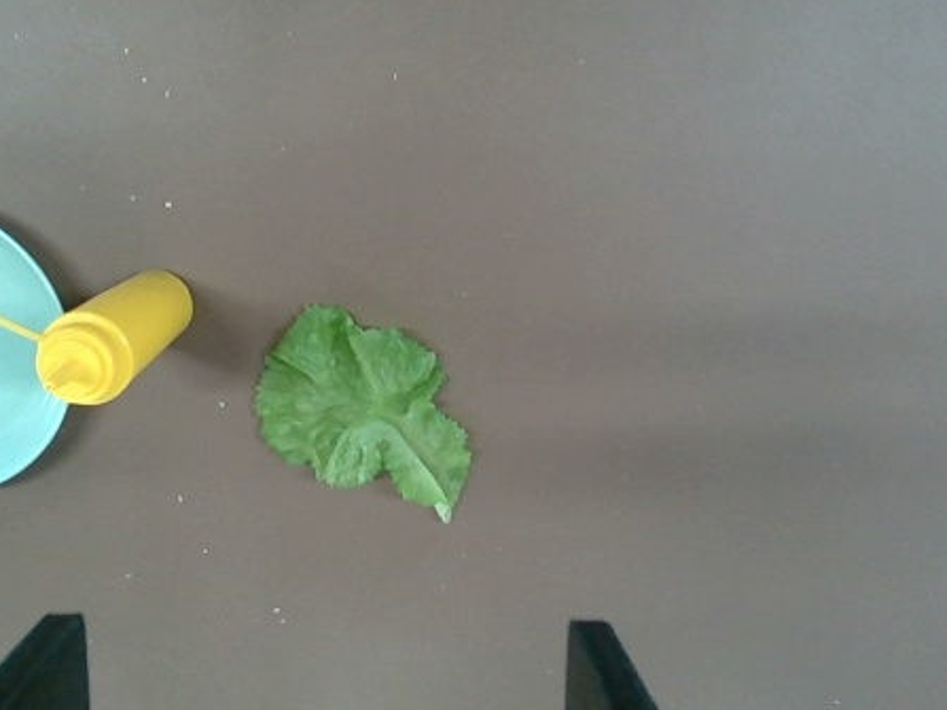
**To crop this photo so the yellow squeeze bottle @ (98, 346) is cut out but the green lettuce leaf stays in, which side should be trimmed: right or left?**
left

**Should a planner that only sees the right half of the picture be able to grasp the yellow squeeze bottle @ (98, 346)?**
no

